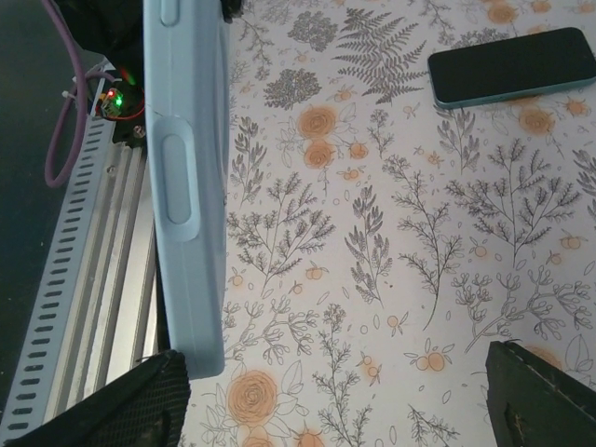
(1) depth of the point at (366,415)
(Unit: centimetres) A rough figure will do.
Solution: 28 centimetres
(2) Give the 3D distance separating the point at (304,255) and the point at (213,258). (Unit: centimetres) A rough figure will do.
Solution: 25 centimetres
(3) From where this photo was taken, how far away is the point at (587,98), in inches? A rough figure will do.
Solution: 13 inches
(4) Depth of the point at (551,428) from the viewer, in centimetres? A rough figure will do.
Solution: 7 centimetres
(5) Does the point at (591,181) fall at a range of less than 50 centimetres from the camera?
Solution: yes
